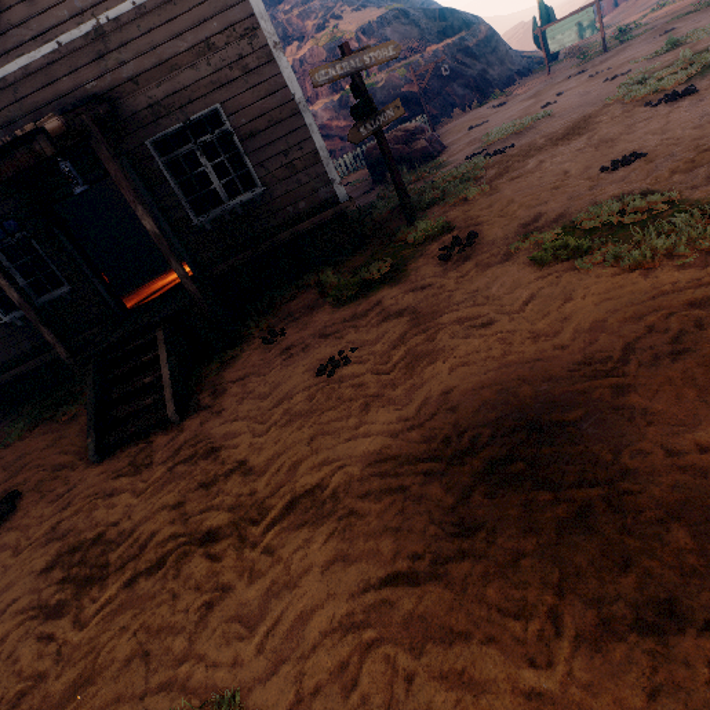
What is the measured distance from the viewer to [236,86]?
24.3ft

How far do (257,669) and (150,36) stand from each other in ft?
28.1

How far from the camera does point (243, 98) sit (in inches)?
295

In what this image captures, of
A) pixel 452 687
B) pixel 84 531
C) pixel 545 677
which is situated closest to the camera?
pixel 545 677

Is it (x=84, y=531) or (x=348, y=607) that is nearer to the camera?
(x=348, y=607)

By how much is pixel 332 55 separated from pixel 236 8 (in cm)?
2415

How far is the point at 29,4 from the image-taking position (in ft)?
21.8

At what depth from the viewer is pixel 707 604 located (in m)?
1.76

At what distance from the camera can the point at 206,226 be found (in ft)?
26.8

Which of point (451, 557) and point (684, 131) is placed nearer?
point (451, 557)

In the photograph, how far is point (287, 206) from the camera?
8.26m

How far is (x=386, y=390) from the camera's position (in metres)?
4.11

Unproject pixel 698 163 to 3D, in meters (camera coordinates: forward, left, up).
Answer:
(5.59, -4.38, 2.45)

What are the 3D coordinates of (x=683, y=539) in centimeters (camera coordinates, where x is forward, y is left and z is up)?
(199, -149, -84)

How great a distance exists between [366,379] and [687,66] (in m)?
12.0

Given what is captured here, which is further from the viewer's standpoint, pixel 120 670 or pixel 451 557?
pixel 120 670

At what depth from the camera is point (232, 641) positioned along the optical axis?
2558mm

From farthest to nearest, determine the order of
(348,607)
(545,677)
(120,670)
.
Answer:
(120,670) → (348,607) → (545,677)

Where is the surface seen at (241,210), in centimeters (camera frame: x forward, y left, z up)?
(815, 208, 266)

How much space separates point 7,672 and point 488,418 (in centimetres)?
388

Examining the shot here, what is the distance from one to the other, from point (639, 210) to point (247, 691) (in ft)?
19.4

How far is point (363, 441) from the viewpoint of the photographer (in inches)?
141

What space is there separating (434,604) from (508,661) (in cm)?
42
